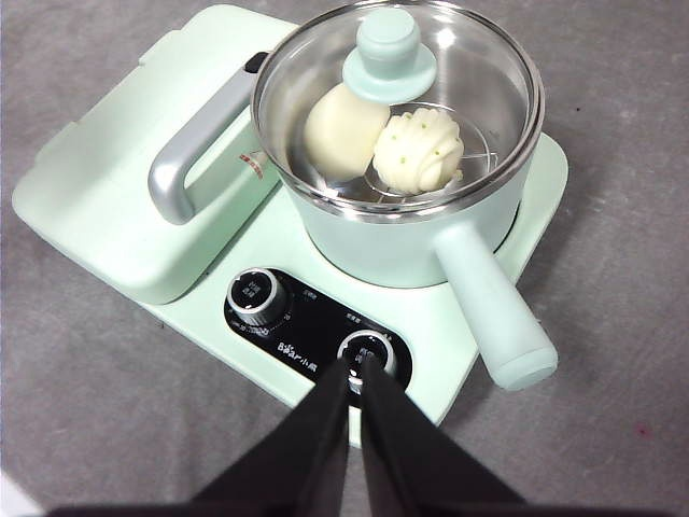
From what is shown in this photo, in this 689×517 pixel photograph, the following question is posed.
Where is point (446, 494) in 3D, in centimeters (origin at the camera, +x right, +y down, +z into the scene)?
(1.3, 3.3, 6.8)

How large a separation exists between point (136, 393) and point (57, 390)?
0.07 m

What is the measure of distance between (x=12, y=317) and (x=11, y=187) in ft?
0.50

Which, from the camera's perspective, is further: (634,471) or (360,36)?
(634,471)

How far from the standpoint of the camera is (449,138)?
290mm

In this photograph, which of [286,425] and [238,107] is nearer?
[286,425]

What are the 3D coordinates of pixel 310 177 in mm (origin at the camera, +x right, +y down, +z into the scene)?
(-26, -49, 300)

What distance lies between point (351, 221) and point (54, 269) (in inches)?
12.56

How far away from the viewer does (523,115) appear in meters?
0.27

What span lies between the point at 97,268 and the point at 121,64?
13.76 inches

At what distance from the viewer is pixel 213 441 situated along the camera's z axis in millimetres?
338

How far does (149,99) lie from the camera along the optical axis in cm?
39.0

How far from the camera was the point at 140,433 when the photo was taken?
0.35 metres

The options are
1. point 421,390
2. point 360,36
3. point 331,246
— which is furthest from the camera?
point 331,246

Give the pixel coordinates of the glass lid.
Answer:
(397, 97)

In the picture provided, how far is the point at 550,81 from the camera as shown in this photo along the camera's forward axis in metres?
0.46

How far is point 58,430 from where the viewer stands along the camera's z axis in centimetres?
35.8

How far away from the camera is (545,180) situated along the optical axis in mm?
337
